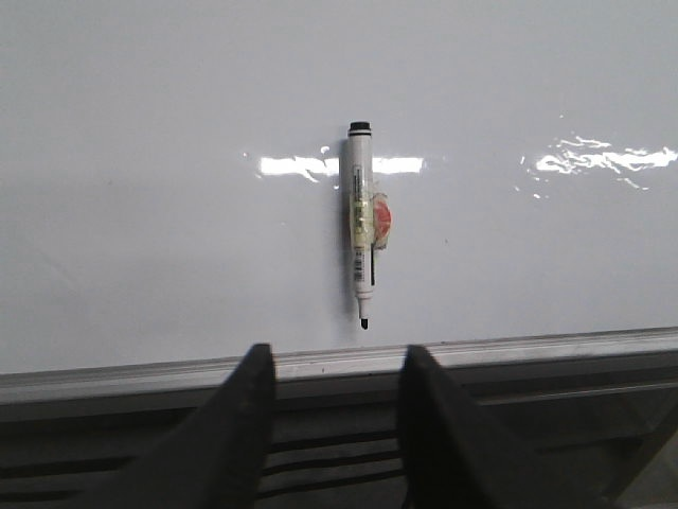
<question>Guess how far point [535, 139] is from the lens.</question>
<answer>379 mm.</answer>
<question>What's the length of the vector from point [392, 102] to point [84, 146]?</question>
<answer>198 mm.</answer>
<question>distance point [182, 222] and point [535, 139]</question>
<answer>253 mm.</answer>
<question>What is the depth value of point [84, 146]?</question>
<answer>320 mm.</answer>
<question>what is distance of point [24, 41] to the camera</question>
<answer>308 mm.</answer>
